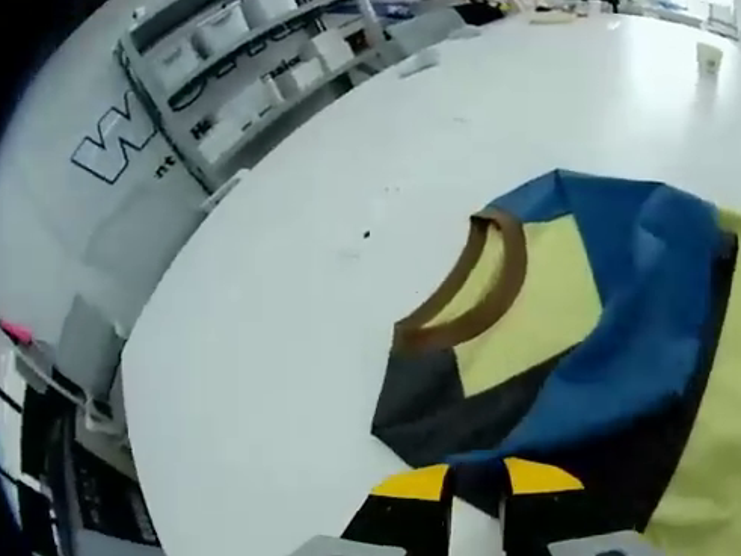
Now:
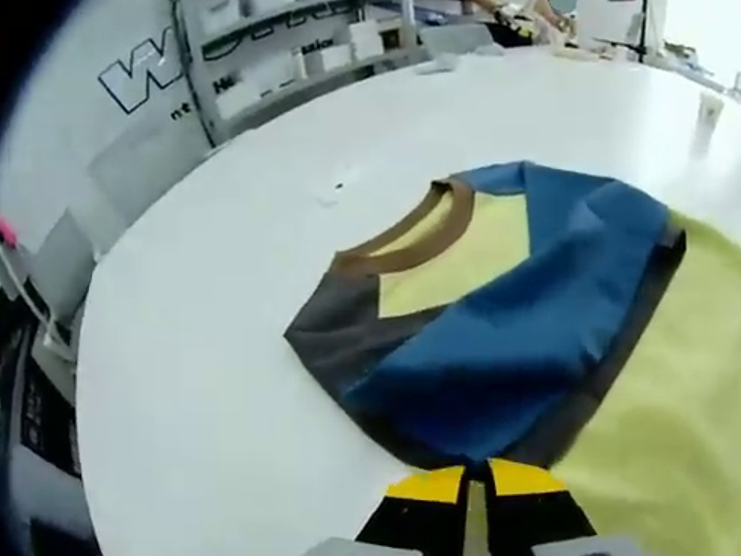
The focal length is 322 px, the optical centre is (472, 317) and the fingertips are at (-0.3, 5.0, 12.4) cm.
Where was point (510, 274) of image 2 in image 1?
[593, 333]
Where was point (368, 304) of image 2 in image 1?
[451, 383]
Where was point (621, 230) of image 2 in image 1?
[683, 252]
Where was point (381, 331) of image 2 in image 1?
[472, 412]
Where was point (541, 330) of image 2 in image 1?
[628, 385]
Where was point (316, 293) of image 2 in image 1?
[388, 378]
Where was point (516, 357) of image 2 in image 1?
[610, 419]
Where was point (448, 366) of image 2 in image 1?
[551, 441]
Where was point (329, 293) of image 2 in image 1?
[404, 376]
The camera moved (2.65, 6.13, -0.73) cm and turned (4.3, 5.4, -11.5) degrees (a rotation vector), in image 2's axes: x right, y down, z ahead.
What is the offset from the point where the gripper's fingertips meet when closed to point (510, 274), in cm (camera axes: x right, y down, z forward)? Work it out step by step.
Same point in image 1: (593, 333)
Lens distortion: small
With the camera's turn undone = (593, 333) rotated by (-4.3, -5.4, 11.5) degrees = (553, 377)
Parallax in y = 377 - 274 = 103 px
Pixels from centre = 377 - 317 = 60 px
Depth = (focal length * move down - pixels from centre * move ahead) / parallax = (322 * 6.13 - 60 * (-0.73)) / 103 = (1973.86 - (-43.8)) / 103 = 2017.66 / 103 = 19.6 cm
Right of the camera = (x - centre x) * depth / focal length = (510 - 472) * 19.6 / 322 = 2.3 cm
Down from the camera = (y - centre y) * depth / focal length = (274 - 317) * 19.6 / 322 = -2.6 cm
Offset = (right, down, depth) - fingertips = (2.3, -2.6, 19.6) - (-0.3, 5.0, 12.4) = (2.6, -7.6, 7.2) cm
Would the fingertips close on that exact spot? no
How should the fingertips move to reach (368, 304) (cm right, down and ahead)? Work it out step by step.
Same point in image 1: (451, 383)
Lens distortion: small
With the camera's turn undone = (451, 383) rotated by (-4.3, -5.4, 11.5) degrees = (404, 401)
Parallax in y = 401 - 304 = 97 px
Pixels from centre = 401 - 317 = 84 px
Depth = (focal length * move down - pixels from centre * move ahead) / parallax = (322 * 6.13 - 84 * (-0.73)) / 97 = (1973.86 - (-61.32)) / 97 = 2035.18 / 97 = 21.0 cm
Right of the camera ≈ -7.0 cm
Down from the camera ≈ -0.9 cm
Offset = (right, down, depth) - fingertips = (-7.0, -0.9, 21.0) - (-0.3, 5.0, 12.4) = (-6.7, -5.9, 8.6) cm
Would the fingertips close on that exact spot? no
